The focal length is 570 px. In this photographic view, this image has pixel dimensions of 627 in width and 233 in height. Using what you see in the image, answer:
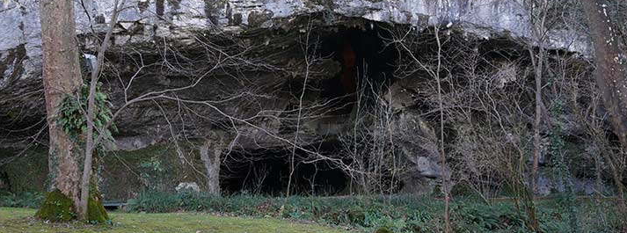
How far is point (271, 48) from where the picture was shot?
1510 centimetres

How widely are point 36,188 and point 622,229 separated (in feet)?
46.2

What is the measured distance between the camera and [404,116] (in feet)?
57.4

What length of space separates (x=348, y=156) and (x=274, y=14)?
12.9 feet

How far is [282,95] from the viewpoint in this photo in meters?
17.7

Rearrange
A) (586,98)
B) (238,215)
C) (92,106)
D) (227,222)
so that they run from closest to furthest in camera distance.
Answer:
(92,106) < (227,222) < (238,215) < (586,98)

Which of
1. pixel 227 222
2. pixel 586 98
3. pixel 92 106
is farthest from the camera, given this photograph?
pixel 586 98

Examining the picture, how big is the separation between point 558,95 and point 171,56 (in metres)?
9.44

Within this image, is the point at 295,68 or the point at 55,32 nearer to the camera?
the point at 55,32

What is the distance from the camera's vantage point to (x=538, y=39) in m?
12.7

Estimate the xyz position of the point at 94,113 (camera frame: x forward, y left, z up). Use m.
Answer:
(8.18, 3.15, 0.04)

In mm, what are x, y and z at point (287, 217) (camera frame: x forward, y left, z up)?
(11603, 539, -2066)

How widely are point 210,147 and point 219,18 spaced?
510 centimetres

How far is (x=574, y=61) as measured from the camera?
586 inches

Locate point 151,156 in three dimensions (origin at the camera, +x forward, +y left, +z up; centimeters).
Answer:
(1670, 475, -119)

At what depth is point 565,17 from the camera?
575 inches

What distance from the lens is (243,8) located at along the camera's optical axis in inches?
537

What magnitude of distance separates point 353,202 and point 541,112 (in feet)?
15.9

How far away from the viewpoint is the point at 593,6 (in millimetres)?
6999

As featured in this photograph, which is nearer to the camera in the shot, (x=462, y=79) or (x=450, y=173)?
(x=450, y=173)

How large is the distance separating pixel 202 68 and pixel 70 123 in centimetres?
684

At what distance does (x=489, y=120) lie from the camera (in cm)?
1063
